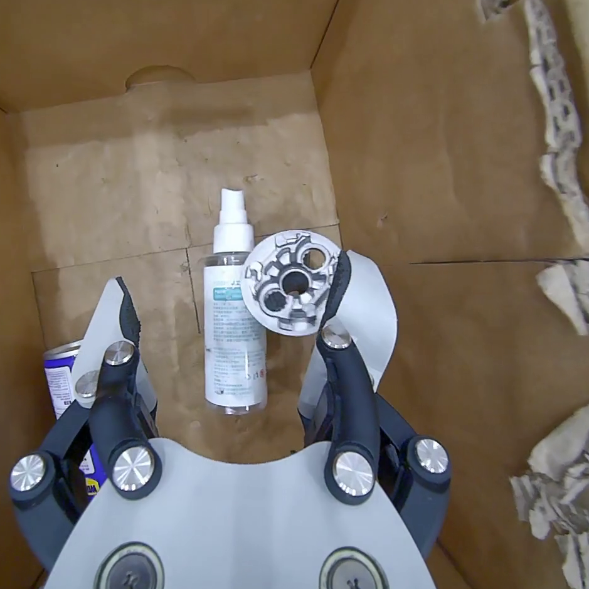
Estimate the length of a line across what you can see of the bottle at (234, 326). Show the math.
Real size ≈ 13.3 cm
Opposite edges: (231, 189), (236, 414)
Size in pixels = √((236 − 231)² + (414 − 189)²) = 225 px
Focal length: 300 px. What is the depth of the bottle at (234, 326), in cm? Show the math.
Distance from the camera = focal length × real size / size in pixels = 300 × 13.3 / 225 = 17.7 cm
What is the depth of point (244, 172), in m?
0.210
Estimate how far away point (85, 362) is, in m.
0.089
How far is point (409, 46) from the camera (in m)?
0.106
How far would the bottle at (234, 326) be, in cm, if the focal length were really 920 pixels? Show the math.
Distance from the camera = focal length × real size / size in pixels = 920 × 13.3 / 225 = 54.4 cm
